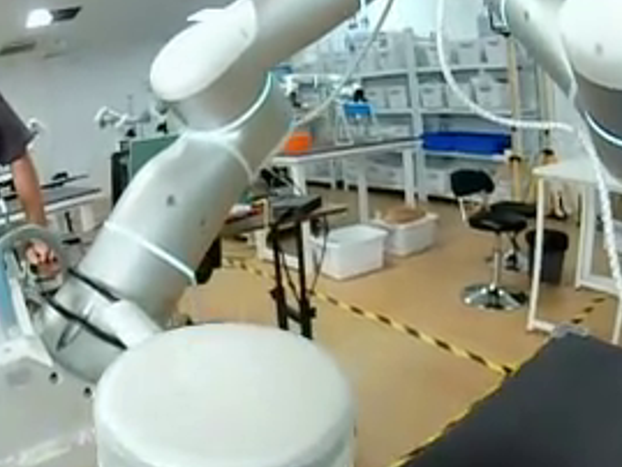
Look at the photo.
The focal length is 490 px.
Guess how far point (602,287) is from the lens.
8.0 ft
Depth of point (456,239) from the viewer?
11.1 ft
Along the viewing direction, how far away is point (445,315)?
7.4 ft
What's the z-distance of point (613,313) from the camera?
7.1 ft
